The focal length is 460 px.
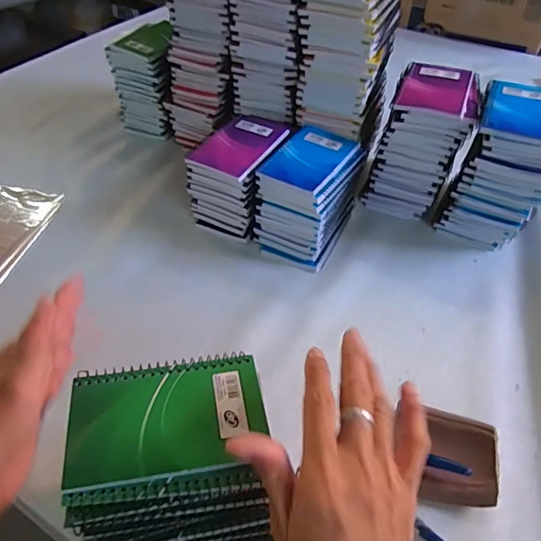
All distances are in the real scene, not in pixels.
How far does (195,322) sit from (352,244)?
251 mm

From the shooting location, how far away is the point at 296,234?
593 mm

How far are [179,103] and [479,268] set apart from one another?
52.7 centimetres

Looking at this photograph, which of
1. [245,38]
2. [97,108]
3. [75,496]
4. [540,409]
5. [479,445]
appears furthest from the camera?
[97,108]

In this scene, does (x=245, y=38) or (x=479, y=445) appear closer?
(x=479, y=445)

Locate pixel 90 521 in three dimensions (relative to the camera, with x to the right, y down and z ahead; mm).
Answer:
(-111, 154, 276)

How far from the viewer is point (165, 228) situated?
26.06 inches

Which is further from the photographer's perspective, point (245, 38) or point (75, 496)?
point (245, 38)

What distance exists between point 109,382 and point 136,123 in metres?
0.634

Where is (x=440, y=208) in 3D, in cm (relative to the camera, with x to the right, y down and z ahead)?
(24.4, -8.8, 67.4)

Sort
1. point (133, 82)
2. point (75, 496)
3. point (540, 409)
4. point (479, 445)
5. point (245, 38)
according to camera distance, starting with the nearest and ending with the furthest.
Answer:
point (75, 496), point (479, 445), point (540, 409), point (245, 38), point (133, 82)

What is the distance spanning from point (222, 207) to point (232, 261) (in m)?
0.075

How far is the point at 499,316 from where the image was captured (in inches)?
22.12

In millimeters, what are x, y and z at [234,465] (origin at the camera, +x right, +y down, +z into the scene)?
(-23, 123, 287)

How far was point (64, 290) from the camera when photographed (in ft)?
1.075

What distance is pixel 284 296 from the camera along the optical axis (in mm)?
576

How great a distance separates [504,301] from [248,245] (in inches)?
13.09

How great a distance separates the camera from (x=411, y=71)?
2.109 ft

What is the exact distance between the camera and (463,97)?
0.597m

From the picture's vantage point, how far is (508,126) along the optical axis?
1.769 feet

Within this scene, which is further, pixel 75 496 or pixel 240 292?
pixel 240 292

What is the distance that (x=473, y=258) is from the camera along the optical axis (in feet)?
2.093

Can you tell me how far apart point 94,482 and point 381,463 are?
170 mm
